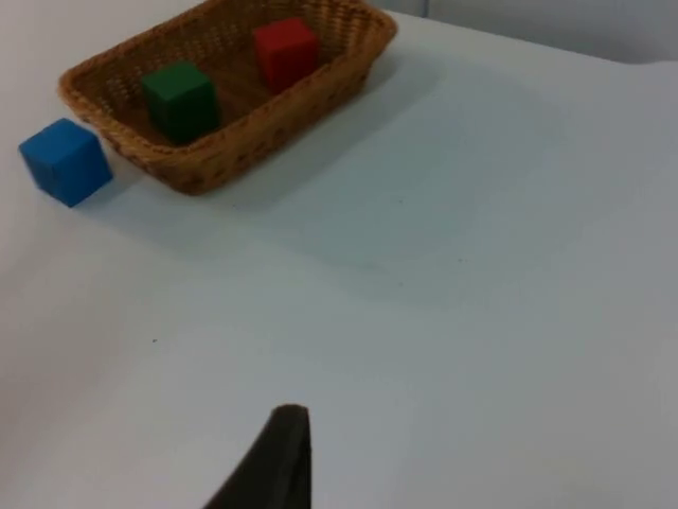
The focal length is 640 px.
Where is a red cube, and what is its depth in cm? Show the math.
Pixel: (288, 47)
Endpoints: (260, 63), (318, 42)
Size in the image = √((318 − 260)² + (63 − 42)²) = 62 px
Real size ≈ 6.1 cm
Distance from the camera = focal length × real size / size in the image = 640 × 6.1 / 62 = 63.0 cm
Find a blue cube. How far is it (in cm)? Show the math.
Pixel: (65, 158)
Endpoints: (46, 129), (88, 195)
Size in the image = √((88 − 46)² + (195 − 129)²) = 78 px
Real size ≈ 6.6 cm
Distance from the camera = focal length × real size / size in the image = 640 × 6.6 / 78 = 54.2 cm
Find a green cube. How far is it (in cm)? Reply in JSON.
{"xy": [180, 94], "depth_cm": 57.4}
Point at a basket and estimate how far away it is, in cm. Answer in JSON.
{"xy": [210, 36], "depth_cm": 68.3}
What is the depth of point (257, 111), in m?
0.549
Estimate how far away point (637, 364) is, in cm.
44.7
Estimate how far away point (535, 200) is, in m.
0.556
